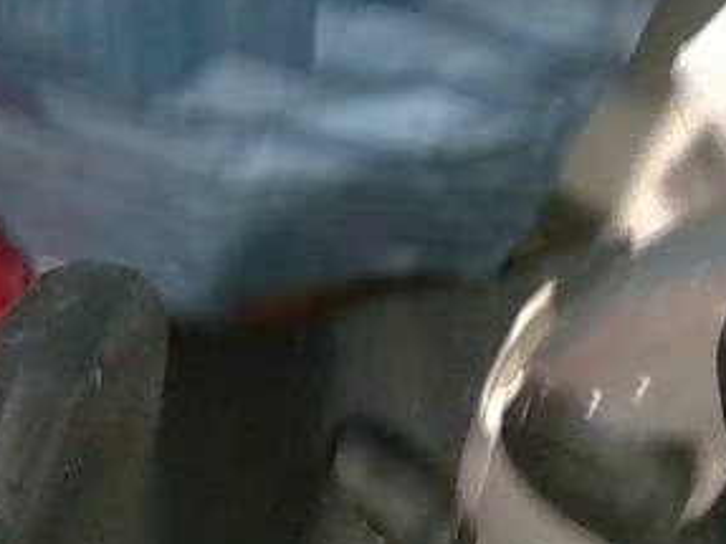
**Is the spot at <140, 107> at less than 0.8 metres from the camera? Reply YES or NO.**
YES.

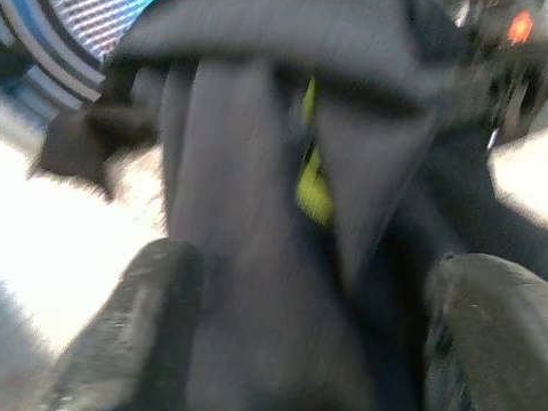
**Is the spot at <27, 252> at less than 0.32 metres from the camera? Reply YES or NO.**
YES.

